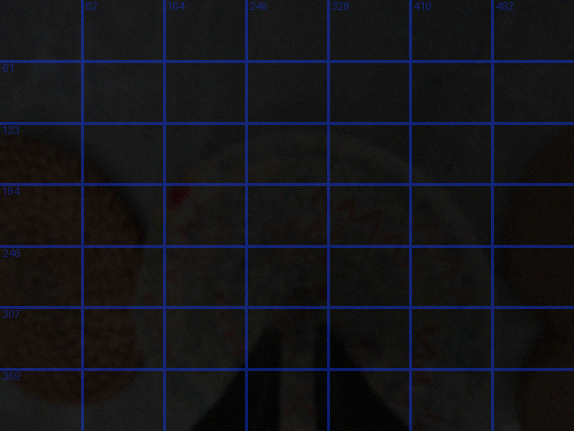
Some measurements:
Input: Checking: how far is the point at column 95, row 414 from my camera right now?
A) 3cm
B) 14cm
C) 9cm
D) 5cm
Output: B
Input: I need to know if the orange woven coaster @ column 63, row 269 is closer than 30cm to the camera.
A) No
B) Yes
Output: B
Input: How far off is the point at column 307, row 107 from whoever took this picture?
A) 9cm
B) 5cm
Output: A
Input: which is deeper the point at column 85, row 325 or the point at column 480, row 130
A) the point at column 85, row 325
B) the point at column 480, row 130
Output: A
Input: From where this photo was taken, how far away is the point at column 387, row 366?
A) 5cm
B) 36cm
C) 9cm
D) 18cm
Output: C
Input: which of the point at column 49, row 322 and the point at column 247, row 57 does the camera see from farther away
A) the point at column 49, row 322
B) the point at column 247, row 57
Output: A
